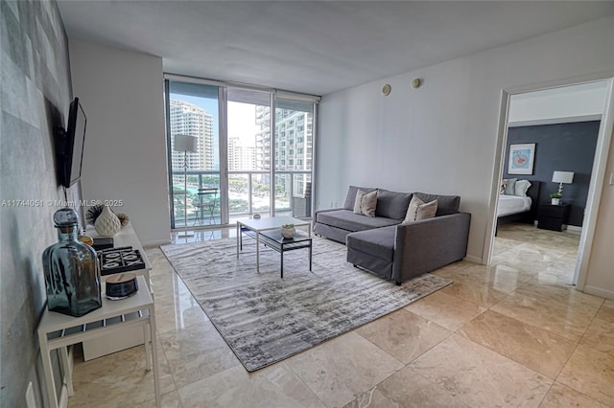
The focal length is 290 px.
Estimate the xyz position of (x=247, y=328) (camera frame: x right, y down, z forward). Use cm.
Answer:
(-45, 94, 217)

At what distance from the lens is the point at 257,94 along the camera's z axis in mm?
5402

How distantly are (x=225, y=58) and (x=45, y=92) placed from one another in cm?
256

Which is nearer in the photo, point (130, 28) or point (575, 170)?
point (130, 28)

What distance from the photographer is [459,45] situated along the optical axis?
10.7 ft

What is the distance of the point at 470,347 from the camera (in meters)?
2.02

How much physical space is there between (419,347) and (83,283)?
1992mm

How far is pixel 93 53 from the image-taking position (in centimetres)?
347

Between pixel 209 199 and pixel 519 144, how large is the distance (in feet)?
22.4

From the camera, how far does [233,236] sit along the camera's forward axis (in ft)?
15.5

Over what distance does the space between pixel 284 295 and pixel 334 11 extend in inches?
103

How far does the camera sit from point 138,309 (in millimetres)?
1229

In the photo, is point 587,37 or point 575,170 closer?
point 587,37

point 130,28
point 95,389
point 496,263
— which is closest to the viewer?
point 95,389

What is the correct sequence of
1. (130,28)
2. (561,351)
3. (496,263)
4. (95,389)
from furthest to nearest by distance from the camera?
(496,263) → (130,28) → (561,351) → (95,389)

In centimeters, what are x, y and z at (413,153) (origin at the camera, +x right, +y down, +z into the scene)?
(160, -75, 432)

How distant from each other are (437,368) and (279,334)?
1060 mm

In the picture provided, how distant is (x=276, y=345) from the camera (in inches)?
78.1

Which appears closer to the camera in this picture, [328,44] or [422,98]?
[328,44]

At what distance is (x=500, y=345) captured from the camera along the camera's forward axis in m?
2.04

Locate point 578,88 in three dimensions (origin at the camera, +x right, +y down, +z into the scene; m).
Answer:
(4.74, -2.01, 5.04)

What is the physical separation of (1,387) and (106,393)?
3.29 ft

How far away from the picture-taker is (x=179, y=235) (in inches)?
187
